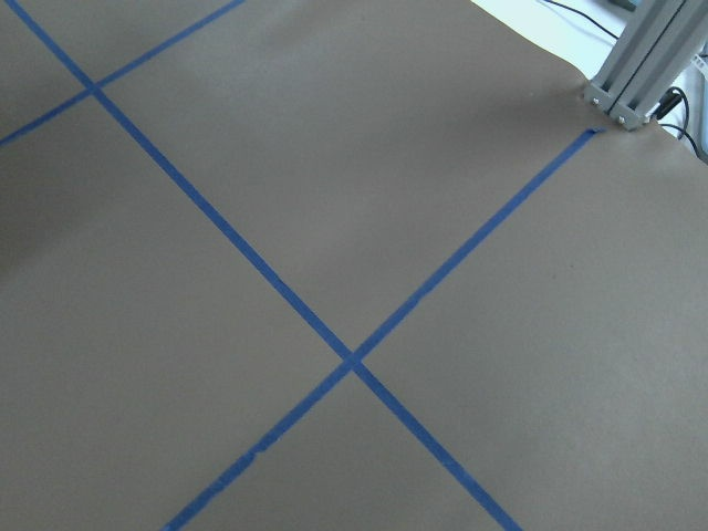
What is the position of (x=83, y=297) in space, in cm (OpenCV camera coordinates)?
(-23.7, 2.9, 44.6)

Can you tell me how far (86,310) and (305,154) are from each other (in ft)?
0.810

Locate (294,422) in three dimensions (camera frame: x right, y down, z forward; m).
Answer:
(-0.048, 0.126, 0.406)

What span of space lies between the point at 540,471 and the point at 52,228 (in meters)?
0.472

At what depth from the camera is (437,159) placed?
0.513m

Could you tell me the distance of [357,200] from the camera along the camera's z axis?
492 mm

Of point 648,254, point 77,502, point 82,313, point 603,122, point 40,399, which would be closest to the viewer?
point 77,502

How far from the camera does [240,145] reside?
516mm

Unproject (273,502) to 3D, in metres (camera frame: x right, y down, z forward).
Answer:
(-0.061, 0.178, 0.381)

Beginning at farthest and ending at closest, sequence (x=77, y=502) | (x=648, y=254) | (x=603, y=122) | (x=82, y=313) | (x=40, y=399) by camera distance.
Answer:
(x=603, y=122) > (x=648, y=254) > (x=82, y=313) > (x=40, y=399) > (x=77, y=502)

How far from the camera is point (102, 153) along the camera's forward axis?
1.672 ft

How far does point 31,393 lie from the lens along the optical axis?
0.411 m

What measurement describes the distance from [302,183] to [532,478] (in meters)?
0.325

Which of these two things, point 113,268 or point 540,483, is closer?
point 540,483

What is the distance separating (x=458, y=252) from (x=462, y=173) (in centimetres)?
8.8

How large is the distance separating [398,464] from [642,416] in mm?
202

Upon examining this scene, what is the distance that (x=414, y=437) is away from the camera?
1.323 ft

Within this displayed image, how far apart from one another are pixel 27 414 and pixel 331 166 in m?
0.337

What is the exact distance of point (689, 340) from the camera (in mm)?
440

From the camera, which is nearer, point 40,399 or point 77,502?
point 77,502

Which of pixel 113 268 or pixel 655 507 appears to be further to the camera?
pixel 113 268

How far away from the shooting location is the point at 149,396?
1.353 feet

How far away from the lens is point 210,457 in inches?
15.51
